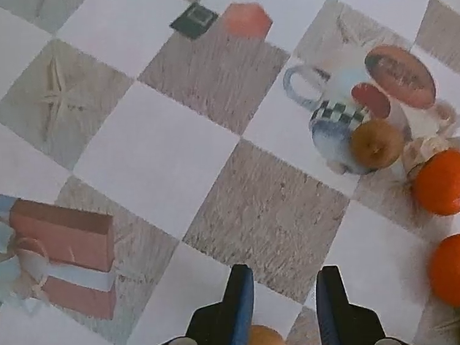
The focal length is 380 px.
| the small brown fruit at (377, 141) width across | 2.7 centimeters. |
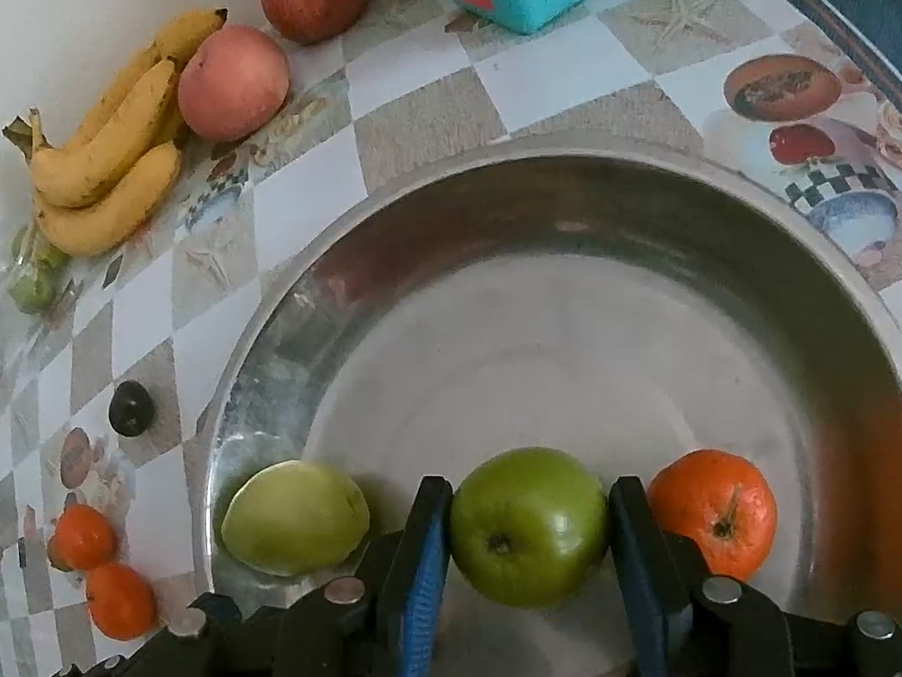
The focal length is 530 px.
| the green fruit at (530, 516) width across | 3.3 centimeters. |
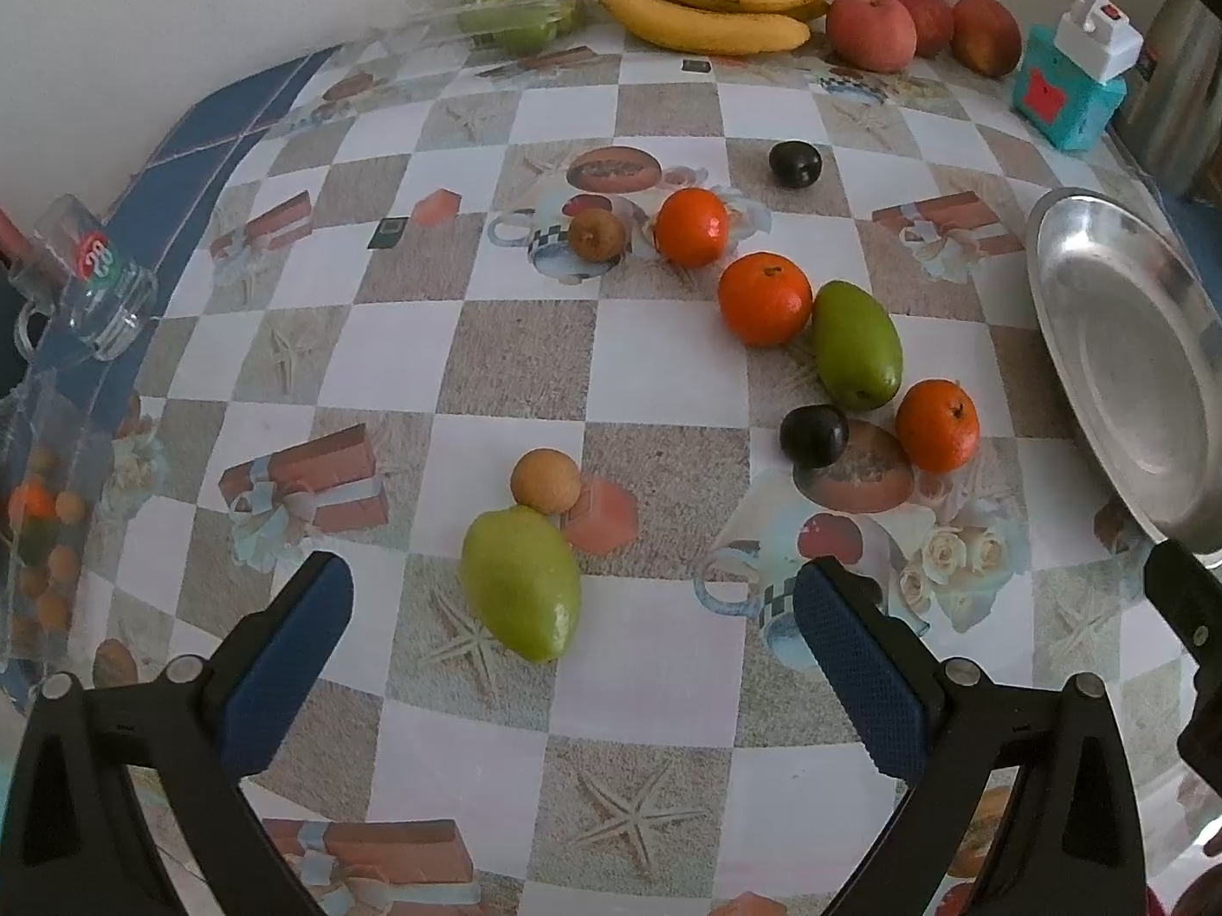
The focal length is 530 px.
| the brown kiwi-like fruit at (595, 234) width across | 2.7 centimeters. |
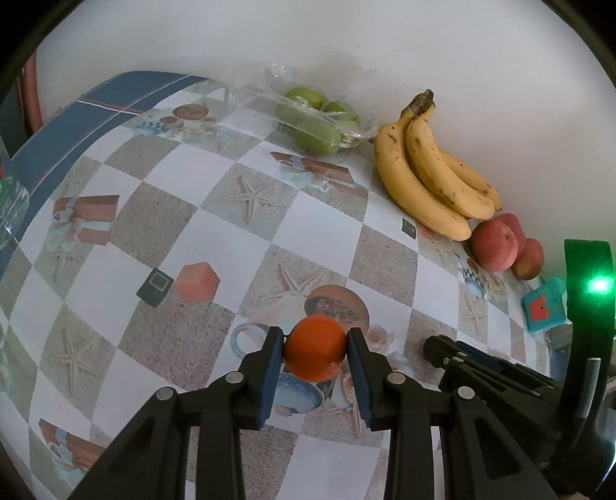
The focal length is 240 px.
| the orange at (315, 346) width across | 3.0 centimeters. |
